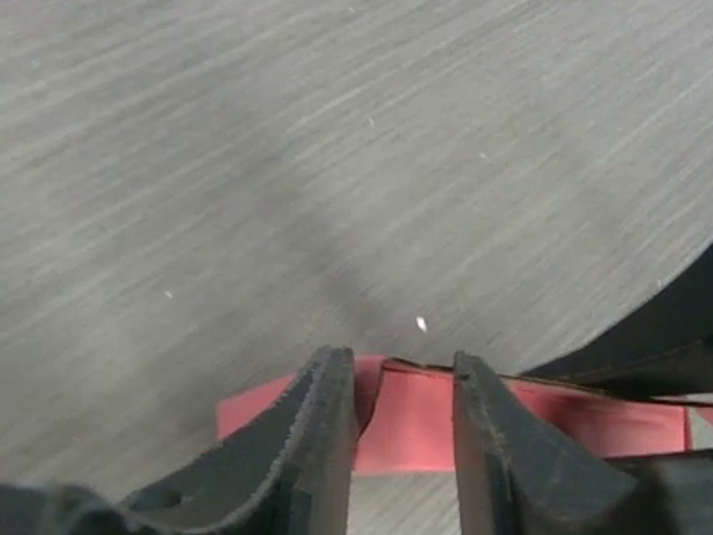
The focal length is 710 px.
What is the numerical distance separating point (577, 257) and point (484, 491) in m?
0.25

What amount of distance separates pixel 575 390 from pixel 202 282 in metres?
0.13

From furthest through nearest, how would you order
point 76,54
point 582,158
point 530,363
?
point 582,158 > point 530,363 > point 76,54

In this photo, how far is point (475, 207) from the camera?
300 mm

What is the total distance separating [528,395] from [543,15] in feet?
0.75

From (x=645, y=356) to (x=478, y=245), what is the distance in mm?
145

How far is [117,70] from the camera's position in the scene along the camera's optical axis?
0.25 metres

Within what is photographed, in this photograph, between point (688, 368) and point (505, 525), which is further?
point (688, 368)

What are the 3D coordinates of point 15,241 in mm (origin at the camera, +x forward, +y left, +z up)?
(229, 106, 8)

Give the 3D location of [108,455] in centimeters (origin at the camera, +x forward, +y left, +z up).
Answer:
(22.7, 7.7, -5.9)

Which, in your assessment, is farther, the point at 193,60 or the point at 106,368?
the point at 193,60

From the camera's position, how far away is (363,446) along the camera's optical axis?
0.538 feet

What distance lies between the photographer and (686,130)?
36.4 centimetres

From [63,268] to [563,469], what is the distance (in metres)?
0.19

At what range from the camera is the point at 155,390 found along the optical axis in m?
0.24

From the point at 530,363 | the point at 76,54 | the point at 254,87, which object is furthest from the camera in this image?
the point at 530,363

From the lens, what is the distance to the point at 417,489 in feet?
0.86

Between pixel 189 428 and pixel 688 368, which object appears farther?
pixel 189 428

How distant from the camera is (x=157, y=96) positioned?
25.6 cm

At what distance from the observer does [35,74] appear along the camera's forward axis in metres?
0.24

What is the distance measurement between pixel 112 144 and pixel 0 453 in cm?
10.4

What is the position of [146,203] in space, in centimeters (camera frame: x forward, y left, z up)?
(24.7, 7.1, 2.2)

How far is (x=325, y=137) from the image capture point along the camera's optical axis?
27.9 cm
